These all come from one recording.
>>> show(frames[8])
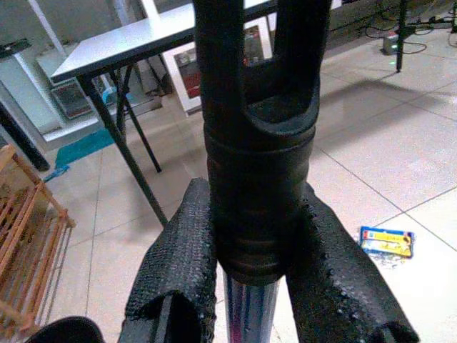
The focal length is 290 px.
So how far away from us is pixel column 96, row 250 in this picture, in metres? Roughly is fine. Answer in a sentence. It's 1.18m away.
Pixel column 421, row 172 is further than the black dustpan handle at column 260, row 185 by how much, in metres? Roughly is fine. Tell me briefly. By about 1.00m.
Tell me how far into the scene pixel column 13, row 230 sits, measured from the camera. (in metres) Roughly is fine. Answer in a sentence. I'd say 0.99m.
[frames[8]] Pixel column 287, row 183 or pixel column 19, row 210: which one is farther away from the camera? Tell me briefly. pixel column 19, row 210
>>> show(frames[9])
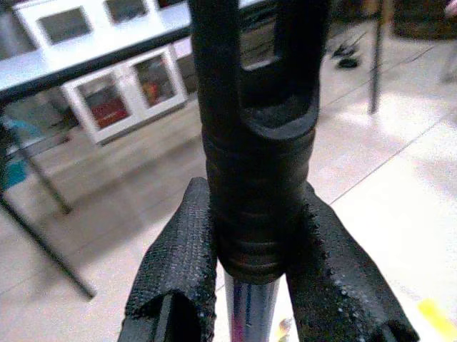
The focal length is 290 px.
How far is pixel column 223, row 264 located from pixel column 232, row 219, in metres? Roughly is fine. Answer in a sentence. I'd say 0.02m.
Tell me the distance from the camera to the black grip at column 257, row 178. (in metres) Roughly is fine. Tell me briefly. Estimated at 0.06m.
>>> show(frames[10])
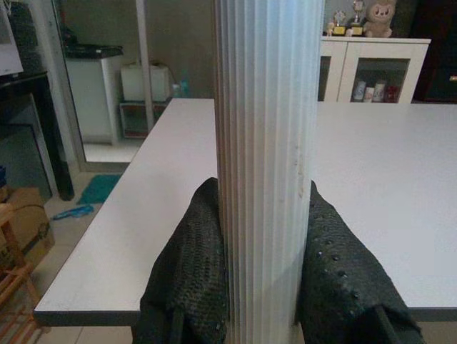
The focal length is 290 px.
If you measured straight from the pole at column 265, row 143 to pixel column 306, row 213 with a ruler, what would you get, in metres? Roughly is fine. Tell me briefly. About 0.02m, straight-line.
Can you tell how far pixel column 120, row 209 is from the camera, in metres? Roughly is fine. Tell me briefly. Close to 0.34m.
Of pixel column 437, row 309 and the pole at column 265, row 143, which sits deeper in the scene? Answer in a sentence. Pixel column 437, row 309 is further.
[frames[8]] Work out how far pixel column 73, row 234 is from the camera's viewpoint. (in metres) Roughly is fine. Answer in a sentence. I'd say 1.30m.
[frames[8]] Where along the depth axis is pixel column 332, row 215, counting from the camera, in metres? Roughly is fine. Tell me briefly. About 0.08m from the camera.
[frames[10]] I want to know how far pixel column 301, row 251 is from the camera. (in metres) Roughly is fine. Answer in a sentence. It's about 0.07m away.
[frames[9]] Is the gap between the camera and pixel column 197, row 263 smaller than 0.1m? Yes.
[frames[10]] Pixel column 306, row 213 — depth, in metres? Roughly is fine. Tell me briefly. Approximately 0.06m.
